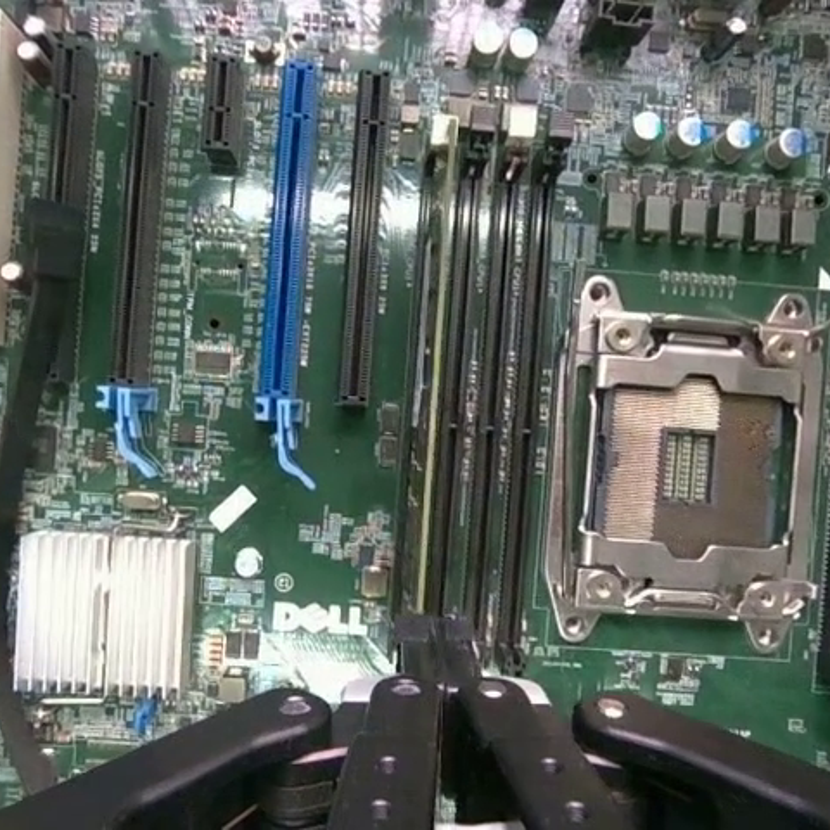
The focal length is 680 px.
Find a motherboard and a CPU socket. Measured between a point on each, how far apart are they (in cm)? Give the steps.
Motherboard: pixel (310, 320), depth: about 19.1 cm
CPU socket: pixel (694, 528), depth: about 19.2 cm
Difference across the image: about 12.3 cm
Depth difference = 19.2 - 19.1 = 0.1 cm
Total distance = sqrt(difference across the image^2 + depth difference^2) = sqrt(12.3^2 + 0.1^2) = 12.3 cm
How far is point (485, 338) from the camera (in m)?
0.191
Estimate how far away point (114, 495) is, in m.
0.190
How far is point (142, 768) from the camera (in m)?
0.084
